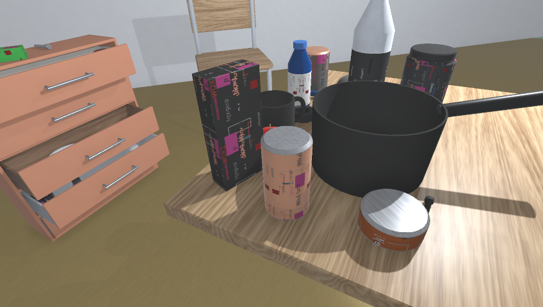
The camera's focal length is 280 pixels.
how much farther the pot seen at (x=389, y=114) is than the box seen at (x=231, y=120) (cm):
13.7
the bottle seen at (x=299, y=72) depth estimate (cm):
62.3
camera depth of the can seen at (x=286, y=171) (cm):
34.3
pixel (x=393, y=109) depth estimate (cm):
52.6
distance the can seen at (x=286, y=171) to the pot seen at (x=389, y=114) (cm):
30.0
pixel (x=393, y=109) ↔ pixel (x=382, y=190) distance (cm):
20.5
